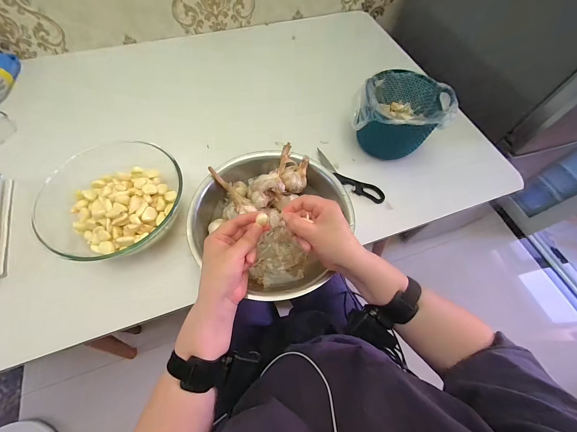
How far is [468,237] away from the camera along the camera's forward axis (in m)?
1.417

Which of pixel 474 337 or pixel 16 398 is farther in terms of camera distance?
pixel 16 398

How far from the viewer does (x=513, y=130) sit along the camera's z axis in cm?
64.8

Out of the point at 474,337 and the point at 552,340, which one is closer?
the point at 474,337

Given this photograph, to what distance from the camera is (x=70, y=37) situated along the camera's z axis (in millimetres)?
647

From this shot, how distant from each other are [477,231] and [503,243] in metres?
0.136

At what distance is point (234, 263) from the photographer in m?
0.317

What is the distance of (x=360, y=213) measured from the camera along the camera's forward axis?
50.5 centimetres

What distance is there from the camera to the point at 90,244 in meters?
0.394

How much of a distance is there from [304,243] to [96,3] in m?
0.802

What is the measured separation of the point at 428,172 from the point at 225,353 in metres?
0.708

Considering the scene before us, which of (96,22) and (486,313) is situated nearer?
(96,22)

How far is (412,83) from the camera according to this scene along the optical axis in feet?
1.731

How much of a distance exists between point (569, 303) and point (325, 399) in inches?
51.66

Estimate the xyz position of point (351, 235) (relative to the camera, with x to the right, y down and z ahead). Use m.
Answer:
(0.084, 0.026, 0.330)

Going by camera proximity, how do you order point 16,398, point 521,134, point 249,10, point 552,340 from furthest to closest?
point 552,340, point 16,398, point 249,10, point 521,134

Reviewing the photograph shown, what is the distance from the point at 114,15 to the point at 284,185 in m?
0.673

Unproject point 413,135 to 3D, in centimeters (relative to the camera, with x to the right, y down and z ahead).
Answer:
(24.7, -15.9, 49.2)

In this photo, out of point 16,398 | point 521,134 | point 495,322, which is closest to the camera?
point 521,134

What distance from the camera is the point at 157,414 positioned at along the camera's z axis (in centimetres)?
28.5

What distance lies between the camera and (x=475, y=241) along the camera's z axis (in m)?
1.388

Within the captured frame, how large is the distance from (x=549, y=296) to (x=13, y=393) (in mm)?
2181

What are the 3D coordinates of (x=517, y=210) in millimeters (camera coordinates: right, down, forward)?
(1111, -27, 1207)
